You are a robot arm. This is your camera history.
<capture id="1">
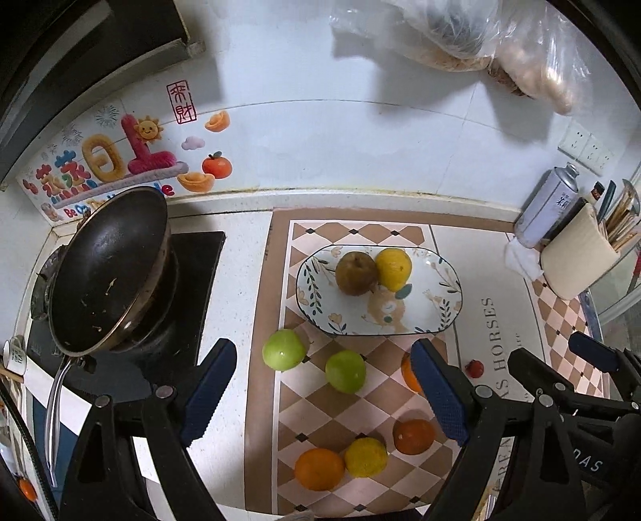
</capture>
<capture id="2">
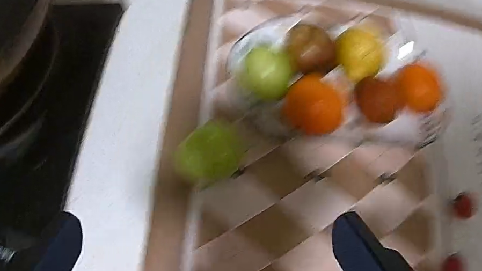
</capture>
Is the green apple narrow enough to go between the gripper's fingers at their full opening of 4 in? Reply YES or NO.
YES.
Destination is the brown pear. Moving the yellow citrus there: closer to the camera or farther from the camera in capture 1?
farther
